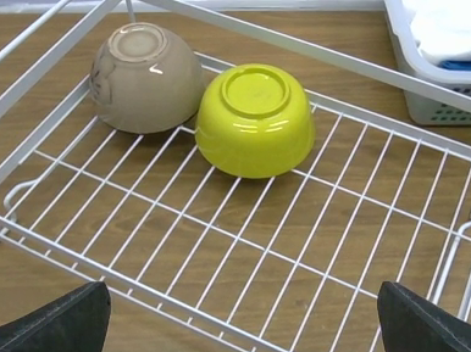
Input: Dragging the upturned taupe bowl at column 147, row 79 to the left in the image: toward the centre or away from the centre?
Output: Away from the centre.
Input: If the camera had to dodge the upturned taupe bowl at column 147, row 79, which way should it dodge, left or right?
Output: Right.
